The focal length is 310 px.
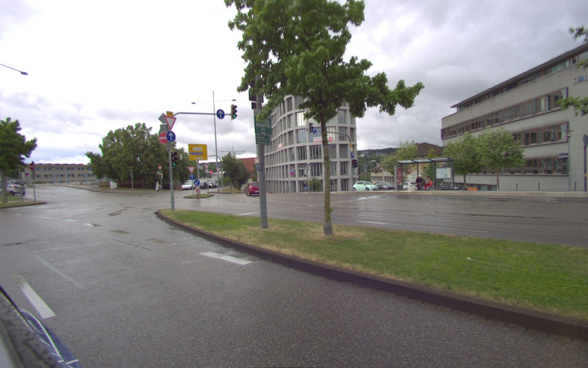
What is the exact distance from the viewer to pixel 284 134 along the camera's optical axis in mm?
72006

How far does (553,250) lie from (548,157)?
113 feet

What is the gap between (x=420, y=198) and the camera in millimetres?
22946

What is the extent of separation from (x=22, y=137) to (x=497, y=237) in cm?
3471

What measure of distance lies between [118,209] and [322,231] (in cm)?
1654

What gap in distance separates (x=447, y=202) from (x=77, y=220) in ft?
67.5

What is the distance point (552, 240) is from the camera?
741 centimetres

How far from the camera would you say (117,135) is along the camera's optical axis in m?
59.0

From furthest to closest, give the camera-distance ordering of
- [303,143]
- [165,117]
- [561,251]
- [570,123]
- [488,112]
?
[303,143] → [488,112] → [570,123] → [165,117] → [561,251]

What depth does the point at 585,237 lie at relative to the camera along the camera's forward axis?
25.8 feet

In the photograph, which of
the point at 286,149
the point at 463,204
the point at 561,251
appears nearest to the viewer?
the point at 561,251

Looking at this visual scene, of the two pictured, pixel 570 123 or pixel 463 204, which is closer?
pixel 463 204

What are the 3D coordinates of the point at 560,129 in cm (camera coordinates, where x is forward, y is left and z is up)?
(3051, -2704, 514)

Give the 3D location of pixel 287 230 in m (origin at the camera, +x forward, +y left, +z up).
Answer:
(9.20, 0.07, -1.38)

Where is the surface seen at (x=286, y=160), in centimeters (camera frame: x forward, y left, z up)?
(7215, 69, 518)

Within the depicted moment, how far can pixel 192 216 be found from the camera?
13913 mm

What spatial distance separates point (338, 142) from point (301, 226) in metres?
56.3

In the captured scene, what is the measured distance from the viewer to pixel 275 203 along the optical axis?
76.0 ft

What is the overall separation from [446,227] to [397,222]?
180cm

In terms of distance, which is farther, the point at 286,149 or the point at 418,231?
the point at 286,149

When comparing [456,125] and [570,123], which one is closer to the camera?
[570,123]

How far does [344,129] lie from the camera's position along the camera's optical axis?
66.0m

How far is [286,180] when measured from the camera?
7119 cm
